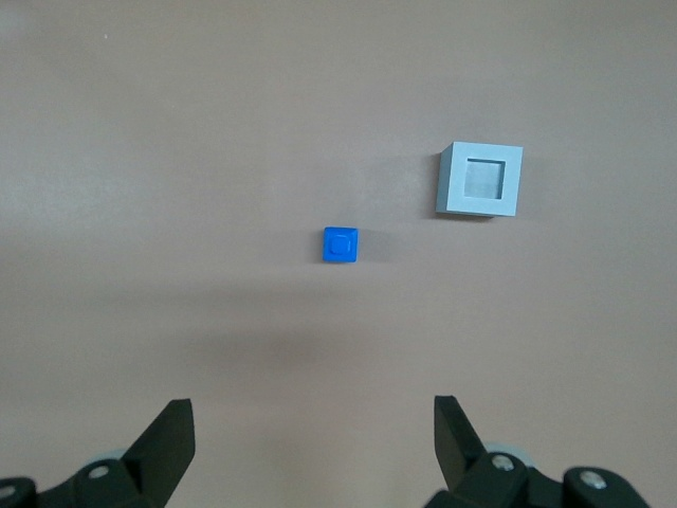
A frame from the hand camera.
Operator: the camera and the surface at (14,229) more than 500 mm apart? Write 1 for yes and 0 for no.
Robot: 1
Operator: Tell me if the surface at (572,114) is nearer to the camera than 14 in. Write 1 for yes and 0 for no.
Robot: 0
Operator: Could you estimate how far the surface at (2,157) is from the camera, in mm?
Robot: Roughly 633 mm
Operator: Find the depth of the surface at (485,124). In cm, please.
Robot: Roughly 60.9 cm
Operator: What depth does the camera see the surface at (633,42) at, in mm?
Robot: Roughly 595 mm
